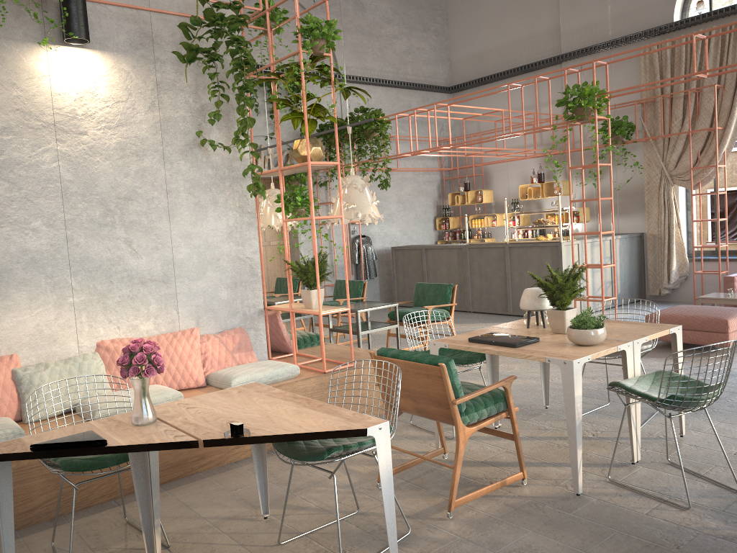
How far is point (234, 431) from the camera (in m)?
2.73
